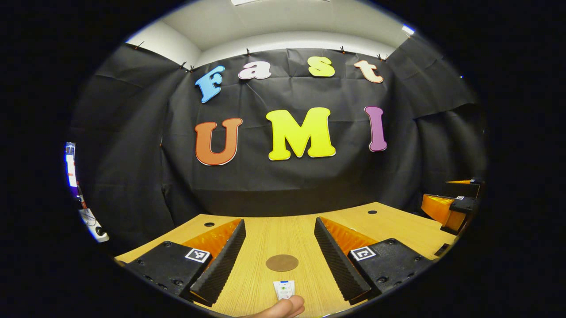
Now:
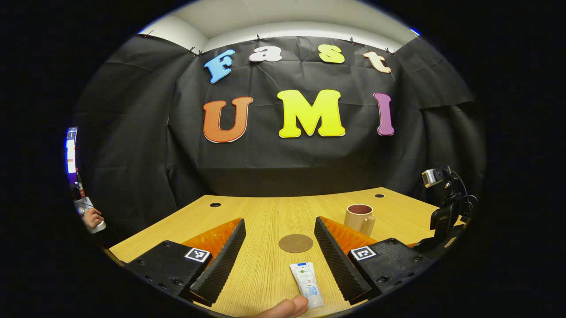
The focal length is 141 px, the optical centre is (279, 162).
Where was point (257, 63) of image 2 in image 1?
[246, 81]
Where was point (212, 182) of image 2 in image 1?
[205, 203]
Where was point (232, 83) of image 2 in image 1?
[222, 102]
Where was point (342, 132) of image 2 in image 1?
[332, 152]
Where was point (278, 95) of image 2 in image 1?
[267, 116]
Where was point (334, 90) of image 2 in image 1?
[324, 107]
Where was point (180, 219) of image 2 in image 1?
[176, 239]
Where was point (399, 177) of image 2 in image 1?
[393, 192]
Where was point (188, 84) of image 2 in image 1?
[180, 103]
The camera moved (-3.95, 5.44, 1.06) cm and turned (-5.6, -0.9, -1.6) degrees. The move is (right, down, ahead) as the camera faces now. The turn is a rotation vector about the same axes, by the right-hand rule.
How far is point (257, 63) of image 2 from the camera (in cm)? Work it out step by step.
In image 1: (246, 81)
Lens distortion: too large to triangulate
Depth ≈ 66.8 cm
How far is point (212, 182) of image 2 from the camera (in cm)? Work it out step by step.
In image 1: (205, 203)
Lens distortion: too large to triangulate
Depth ≈ 71.1 cm
